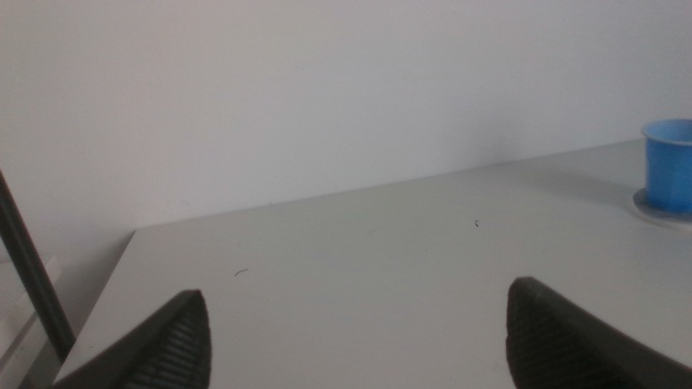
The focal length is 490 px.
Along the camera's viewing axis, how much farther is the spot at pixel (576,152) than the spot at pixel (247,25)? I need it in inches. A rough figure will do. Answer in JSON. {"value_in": 6}
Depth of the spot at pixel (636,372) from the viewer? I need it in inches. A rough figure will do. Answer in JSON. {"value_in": 3}
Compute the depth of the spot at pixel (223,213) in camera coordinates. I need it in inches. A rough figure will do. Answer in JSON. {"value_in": 26}
